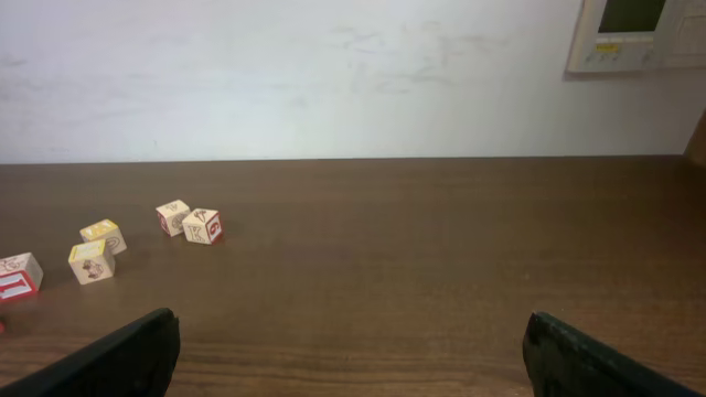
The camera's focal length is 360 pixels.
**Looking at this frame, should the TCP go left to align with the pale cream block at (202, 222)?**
yes

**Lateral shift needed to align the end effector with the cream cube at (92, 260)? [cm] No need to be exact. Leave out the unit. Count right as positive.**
-26

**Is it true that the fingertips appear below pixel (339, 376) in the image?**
no

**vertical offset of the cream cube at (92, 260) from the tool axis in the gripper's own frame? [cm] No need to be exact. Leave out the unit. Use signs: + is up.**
-13

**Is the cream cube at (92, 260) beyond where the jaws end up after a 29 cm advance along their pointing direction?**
no

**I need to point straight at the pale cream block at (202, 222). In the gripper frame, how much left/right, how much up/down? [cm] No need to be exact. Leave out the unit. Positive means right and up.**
[-17, -12]

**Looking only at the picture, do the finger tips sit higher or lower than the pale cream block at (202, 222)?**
lower

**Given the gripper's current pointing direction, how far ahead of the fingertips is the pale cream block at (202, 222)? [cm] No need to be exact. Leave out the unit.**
29

